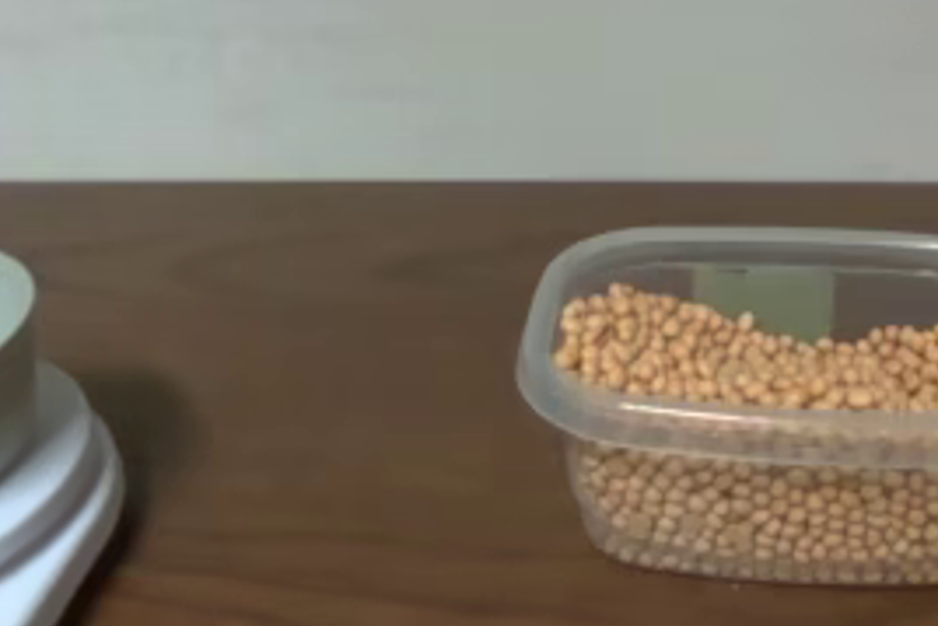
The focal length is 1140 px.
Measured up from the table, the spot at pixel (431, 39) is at 3.1 inches.
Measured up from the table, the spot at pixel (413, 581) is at 0.0 inches.
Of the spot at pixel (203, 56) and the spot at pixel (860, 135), the spot at pixel (860, 135) is lower.
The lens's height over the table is 9.6 inches.
